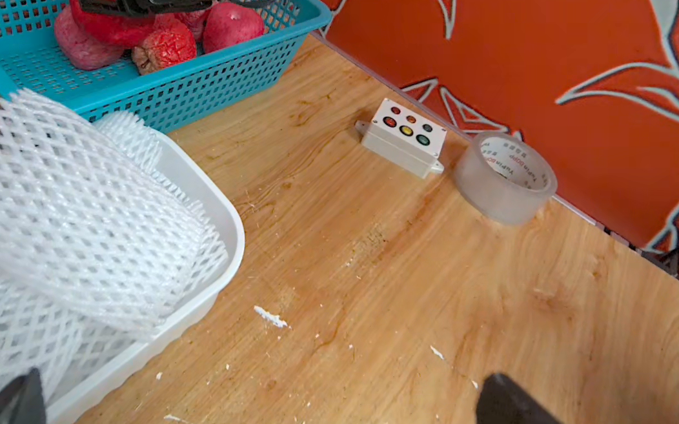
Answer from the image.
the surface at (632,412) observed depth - 0.425 m
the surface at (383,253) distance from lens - 0.431 m
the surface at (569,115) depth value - 0.615 m
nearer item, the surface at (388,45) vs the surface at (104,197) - The surface at (104,197)
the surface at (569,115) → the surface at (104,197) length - 0.584 m
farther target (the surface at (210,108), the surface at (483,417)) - The surface at (210,108)
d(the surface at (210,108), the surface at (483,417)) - 0.410 m
